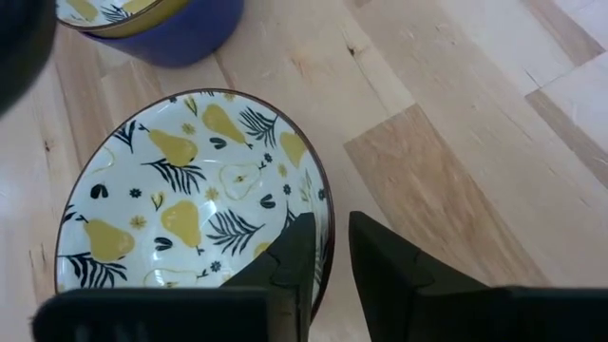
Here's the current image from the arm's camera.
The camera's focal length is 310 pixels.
How much does the wrist need to advance for the fingertips to be even with the patterned mini bowl at (104, 15) in inches?

5.3

Work out how much the end effector should move sideways and vertically to point at the patterned mini bowl at (104, 15). I need it in inches.

left 5.8; up 3.4

In this image, is the solid blue mini bowl at (178, 42) less than 3 inches from the tips of the fingers?

nope

